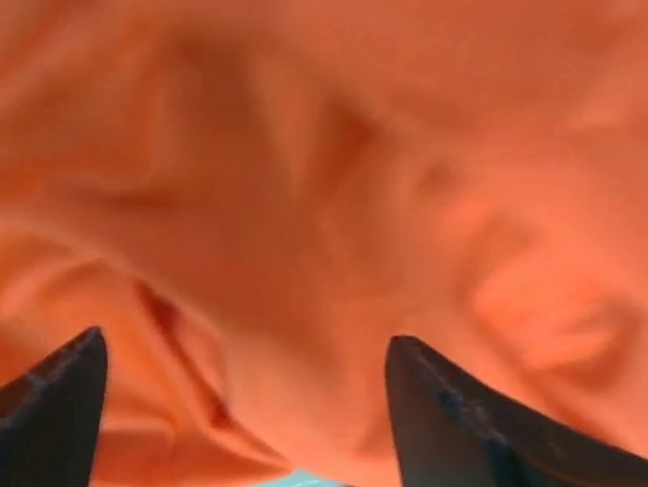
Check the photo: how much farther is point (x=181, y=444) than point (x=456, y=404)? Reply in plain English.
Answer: It's 10.7 cm farther away.
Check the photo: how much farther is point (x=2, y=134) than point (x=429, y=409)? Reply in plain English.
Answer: It's 5.4 cm farther away.
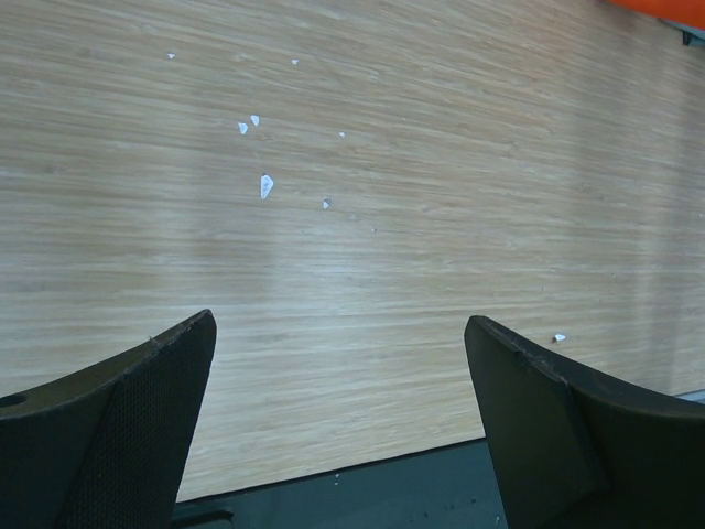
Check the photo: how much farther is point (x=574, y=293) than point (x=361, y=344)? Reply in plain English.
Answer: It's 11.0 cm farther away.
